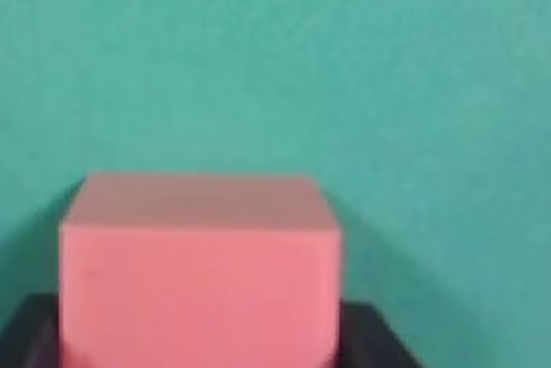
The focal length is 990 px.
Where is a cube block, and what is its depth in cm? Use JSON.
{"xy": [200, 277], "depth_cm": 10.6}
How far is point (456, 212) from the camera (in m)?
0.145
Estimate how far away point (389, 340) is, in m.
0.106
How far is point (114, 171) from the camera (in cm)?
13.8
